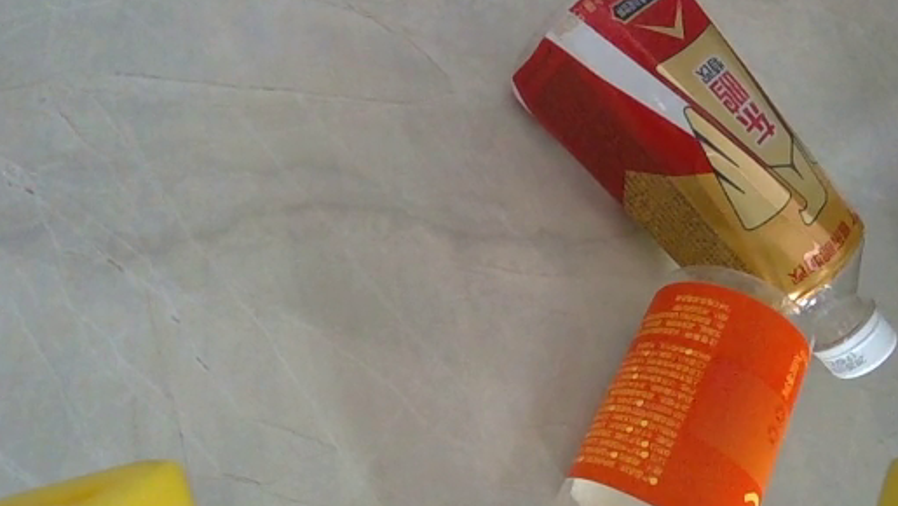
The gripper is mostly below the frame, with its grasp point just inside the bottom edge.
[request] How far must I push the gripper forward so the fingertips line up with the white cap?
[reply] 15.1cm forward.
[request] Please report the left/right offset of the white cap from the gripper.
[reply] Should be 12.5cm right.
